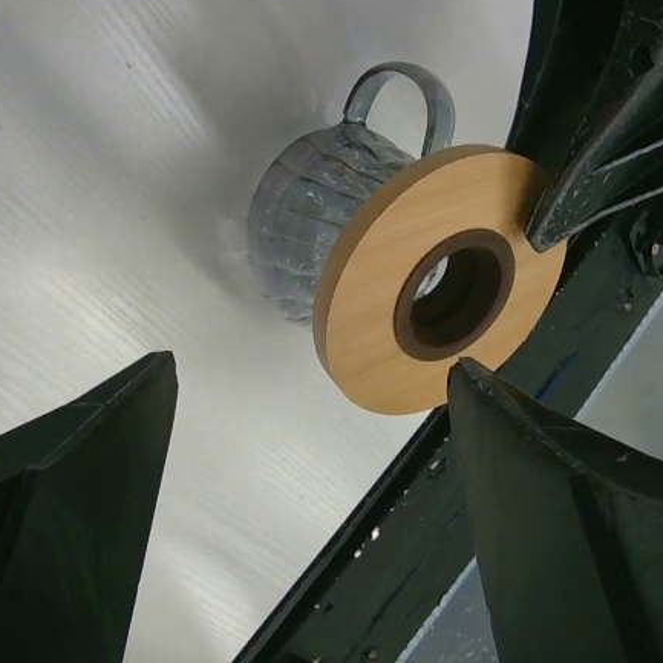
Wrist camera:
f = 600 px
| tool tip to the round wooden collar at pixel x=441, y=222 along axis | 8 centimeters. |
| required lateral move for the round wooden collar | Right. |
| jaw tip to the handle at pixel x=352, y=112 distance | 19 centimeters. |
